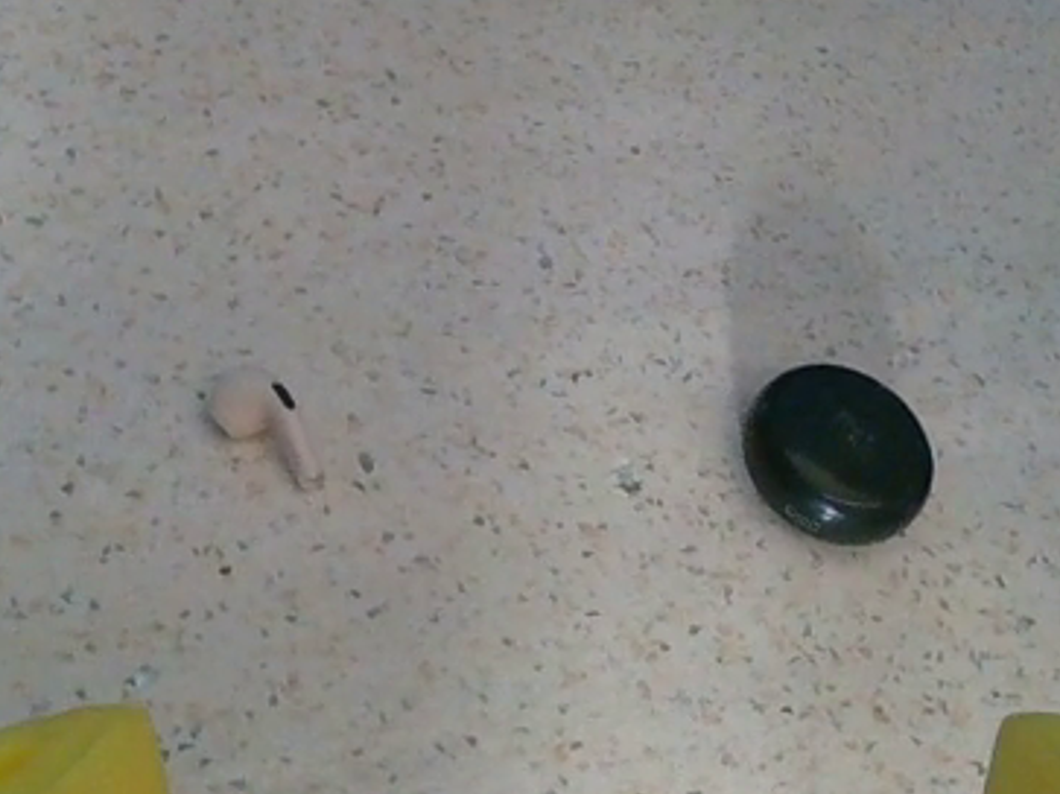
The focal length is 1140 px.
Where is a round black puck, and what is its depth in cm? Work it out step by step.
Pixel: (842, 451)
Edges: (748, 410), (923, 498)
Span in pixels = sqrt((923 - 748)^2 + (498 - 410)^2) = 196 px
Real span: about 4.8 cm
Distance = focal length * real span / span in pixels = 1140 * 4.8 / 196 = 27.9 cm
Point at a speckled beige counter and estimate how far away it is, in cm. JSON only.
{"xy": [503, 4], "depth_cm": 39.3}
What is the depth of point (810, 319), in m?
0.334
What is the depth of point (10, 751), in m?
0.080
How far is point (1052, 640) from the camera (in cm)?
28.4
